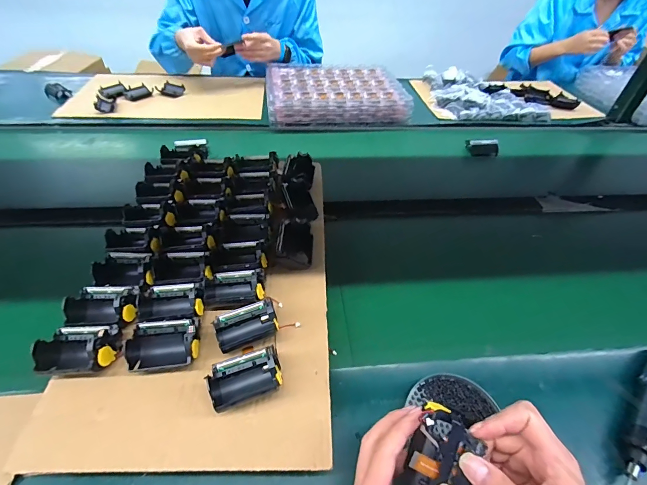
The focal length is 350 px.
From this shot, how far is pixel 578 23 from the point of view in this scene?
3.949 feet

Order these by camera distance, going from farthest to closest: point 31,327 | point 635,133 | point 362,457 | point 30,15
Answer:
point 30,15, point 635,133, point 31,327, point 362,457

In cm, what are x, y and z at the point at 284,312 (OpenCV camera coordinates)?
(-5.0, 8.9, 44.2)

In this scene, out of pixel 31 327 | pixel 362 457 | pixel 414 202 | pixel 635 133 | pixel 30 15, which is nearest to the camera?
pixel 362 457

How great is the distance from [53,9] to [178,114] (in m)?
1.252

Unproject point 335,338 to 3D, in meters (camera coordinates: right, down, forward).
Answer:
(0.016, 0.132, 0.477)

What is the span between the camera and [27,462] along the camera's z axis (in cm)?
31.4

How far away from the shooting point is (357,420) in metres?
0.403

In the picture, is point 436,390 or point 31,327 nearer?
point 436,390

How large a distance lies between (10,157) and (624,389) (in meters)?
1.174

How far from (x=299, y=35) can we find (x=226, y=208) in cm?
86.5

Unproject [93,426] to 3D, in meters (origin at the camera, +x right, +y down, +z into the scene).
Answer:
(-0.221, 0.178, 0.335)

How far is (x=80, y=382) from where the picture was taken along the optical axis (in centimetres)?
35.7

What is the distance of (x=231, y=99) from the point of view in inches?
39.97

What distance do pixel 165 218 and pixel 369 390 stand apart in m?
0.367

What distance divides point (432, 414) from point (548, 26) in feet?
4.829

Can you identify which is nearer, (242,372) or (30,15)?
(242,372)

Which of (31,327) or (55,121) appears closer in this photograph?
(31,327)

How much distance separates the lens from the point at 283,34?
111.2 centimetres

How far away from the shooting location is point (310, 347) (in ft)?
1.355

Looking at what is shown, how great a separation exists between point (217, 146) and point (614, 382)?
2.889 feet

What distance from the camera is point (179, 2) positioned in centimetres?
103.1

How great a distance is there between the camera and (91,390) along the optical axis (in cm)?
35.4
